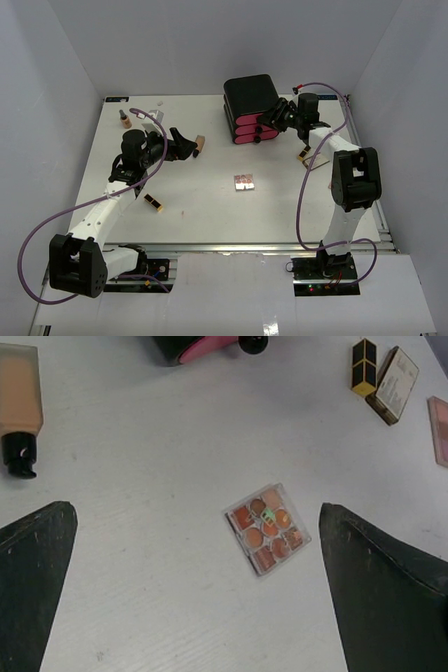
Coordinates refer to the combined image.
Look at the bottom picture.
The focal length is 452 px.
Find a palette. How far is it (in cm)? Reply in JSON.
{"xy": [266, 528], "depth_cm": 42.5}
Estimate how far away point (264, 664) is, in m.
0.381
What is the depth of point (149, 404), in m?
0.411
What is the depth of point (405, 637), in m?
0.084
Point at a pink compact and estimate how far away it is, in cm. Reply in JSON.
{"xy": [445, 431], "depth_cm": 64.0}
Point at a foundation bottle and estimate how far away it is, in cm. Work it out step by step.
Position in the image: (15, 402)
Edges: (12, 344), (21, 477)
Size in the image = √((21 − 12)² + (477 − 344)²) = 133 px
Actual size ≈ 10.0 cm
Distance = focal length × actual size / size in the image = 452 × 10.0 / 133 = 34.0 cm
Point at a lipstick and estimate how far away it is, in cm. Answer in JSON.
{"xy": [363, 368], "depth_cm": 56.4}
